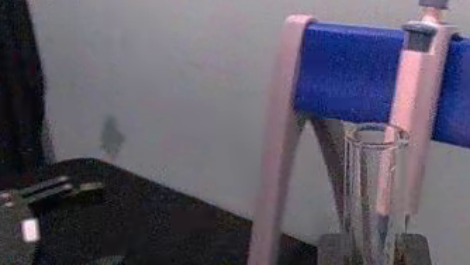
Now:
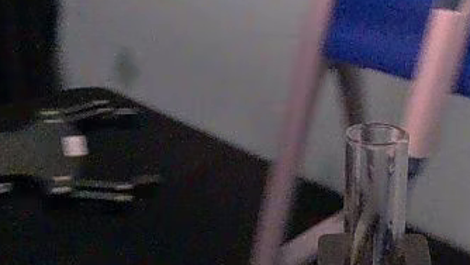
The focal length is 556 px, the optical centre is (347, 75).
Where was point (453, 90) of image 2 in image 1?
[431, 136]
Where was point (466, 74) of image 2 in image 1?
[443, 117]
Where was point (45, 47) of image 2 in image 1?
[29, 120]
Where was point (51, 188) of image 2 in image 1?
out of view
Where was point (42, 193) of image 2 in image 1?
out of view
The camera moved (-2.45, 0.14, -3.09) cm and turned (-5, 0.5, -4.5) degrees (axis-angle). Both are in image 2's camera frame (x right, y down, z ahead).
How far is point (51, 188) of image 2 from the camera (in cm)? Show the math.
Same point in image 1: out of view, so can't triangulate
Estimated depth ≈ 38.7 cm
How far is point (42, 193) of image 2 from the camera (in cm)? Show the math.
Same point in image 1: out of view, so can't triangulate
Estimated depth ≈ 39.3 cm
